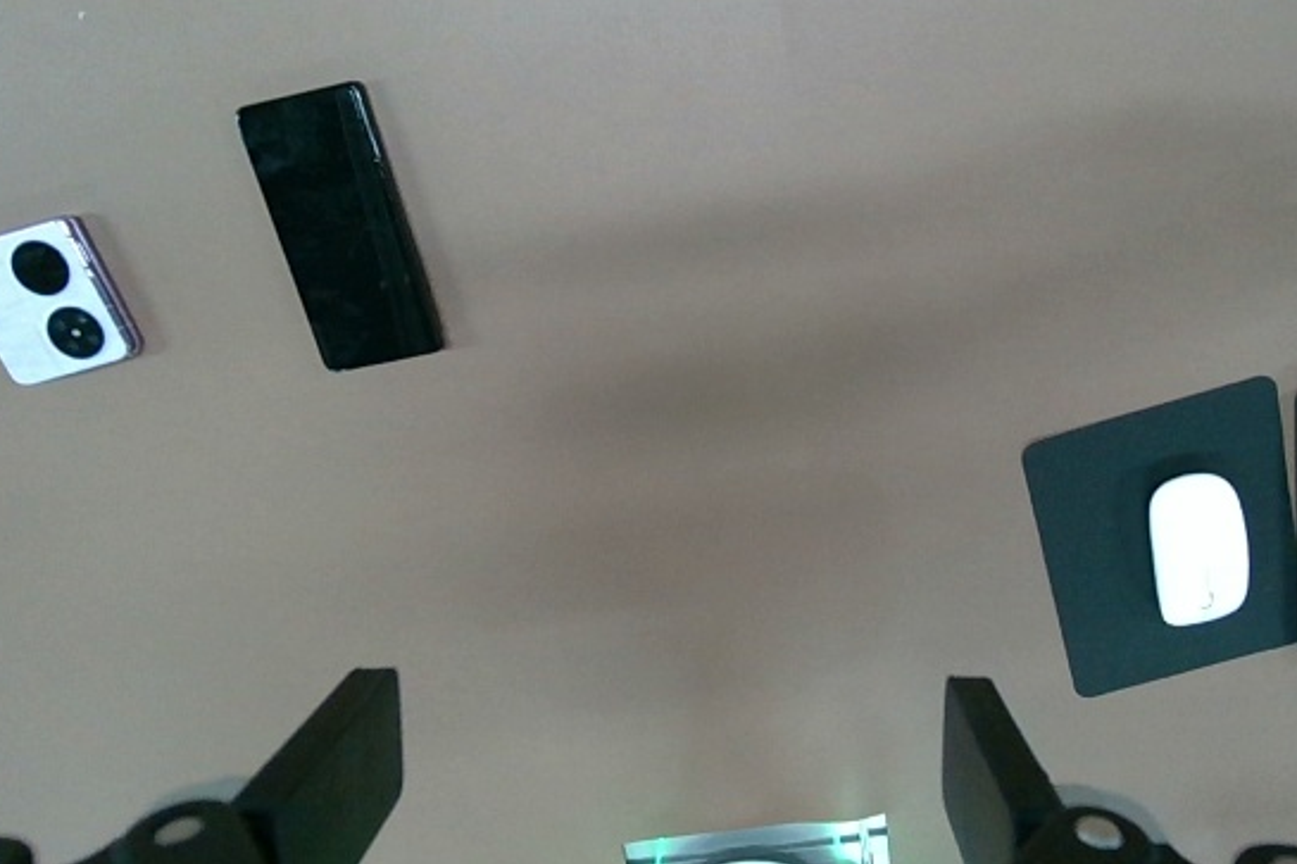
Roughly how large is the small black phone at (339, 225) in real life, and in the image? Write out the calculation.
Actual span: about 15.4 cm
Opposite edges: (297, 95), (383, 360)
Apparent span = sqrt((383 - 297)^2 + (360 - 95)^2) = 279 px
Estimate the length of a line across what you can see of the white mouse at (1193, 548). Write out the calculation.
Actual span: about 5.9 cm
Opposite edges: (1152, 554), (1246, 542)
Apparent span = sqrt((1246 - 1152)^2 + (554 - 542)^2) = 95 px
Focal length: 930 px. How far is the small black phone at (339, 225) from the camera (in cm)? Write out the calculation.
Depth = focal length * actual span / apparent span = 930 * 15.4 / 279 = 51.3 cm
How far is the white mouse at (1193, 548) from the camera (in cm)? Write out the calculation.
Depth = focal length * actual span / apparent span = 930 * 5.9 / 95 = 57.8 cm
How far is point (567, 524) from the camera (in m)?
0.589
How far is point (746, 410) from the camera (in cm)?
56.6
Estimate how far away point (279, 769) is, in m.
0.119
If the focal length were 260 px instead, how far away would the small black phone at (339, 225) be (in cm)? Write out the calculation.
Depth = focal length * actual span / apparent span = 260 * 15.4 / 279 = 14.4 cm
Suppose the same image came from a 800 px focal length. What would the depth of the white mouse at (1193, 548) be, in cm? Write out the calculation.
Depth = focal length * actual span / apparent span = 800 * 5.9 / 95 = 49.7 cm
